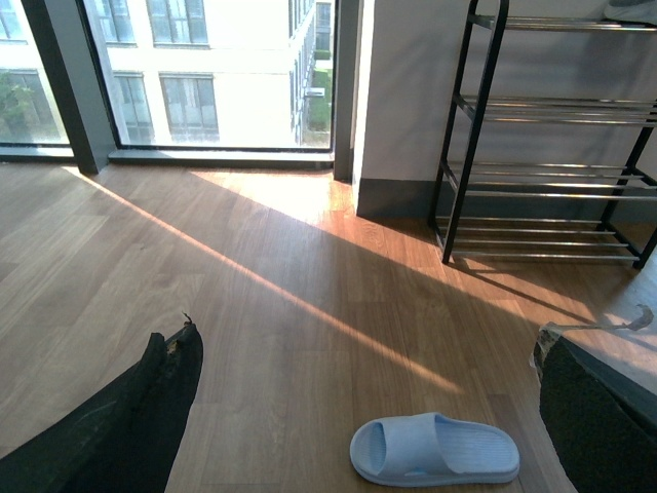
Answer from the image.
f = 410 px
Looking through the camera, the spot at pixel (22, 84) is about 146.7 centimeters away.
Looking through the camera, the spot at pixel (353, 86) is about 125.7 centimeters away.
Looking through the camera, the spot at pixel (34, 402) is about 65.4 centimeters away.
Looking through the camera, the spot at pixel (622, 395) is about 7.4 centimeters away.
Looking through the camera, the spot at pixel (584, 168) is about 113.0 centimeters away.
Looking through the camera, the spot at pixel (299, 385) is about 68.8 centimeters away.
